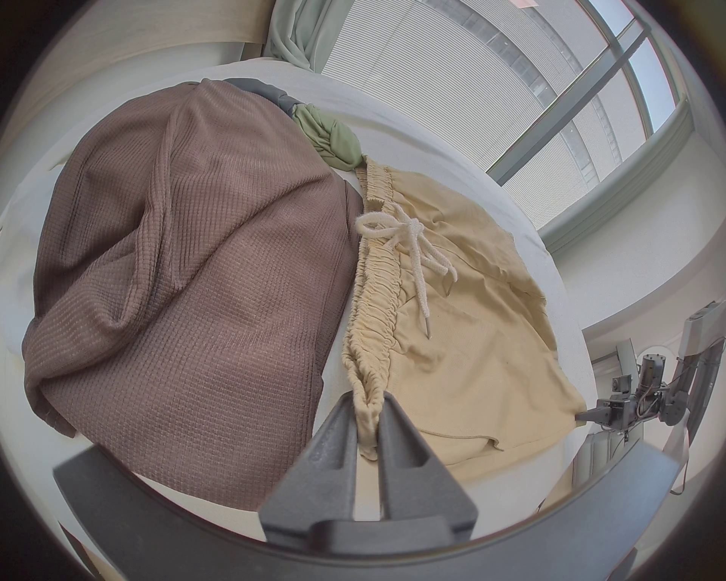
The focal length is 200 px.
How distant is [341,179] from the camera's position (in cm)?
20.7

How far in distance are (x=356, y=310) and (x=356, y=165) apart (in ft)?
0.76

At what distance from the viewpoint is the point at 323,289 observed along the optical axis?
0.472 ft

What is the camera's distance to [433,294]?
7.13 inches

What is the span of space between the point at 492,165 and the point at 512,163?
0.15 metres

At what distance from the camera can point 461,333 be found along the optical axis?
18.5cm

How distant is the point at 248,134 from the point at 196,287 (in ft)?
0.46

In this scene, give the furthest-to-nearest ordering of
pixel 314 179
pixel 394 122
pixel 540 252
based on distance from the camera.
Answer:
pixel 540 252, pixel 394 122, pixel 314 179

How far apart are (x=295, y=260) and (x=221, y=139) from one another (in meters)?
0.12

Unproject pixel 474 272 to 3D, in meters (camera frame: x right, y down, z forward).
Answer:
(0.135, -0.022, 0.217)

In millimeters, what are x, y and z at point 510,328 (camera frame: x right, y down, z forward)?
(212, 55, 239)

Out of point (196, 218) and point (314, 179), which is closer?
point (196, 218)

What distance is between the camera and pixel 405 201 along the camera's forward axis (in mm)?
192

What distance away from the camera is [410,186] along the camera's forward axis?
20.4 cm

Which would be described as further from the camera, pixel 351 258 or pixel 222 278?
pixel 351 258

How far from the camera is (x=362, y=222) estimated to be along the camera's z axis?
140mm

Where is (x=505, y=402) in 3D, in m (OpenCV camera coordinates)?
(0.166, 0.130, 0.177)

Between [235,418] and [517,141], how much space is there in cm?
174.0

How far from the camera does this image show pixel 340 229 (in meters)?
0.17

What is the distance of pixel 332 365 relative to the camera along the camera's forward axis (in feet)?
0.42

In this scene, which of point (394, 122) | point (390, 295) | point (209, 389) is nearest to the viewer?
point (209, 389)

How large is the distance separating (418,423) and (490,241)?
257 millimetres

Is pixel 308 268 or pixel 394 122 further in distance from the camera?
pixel 394 122
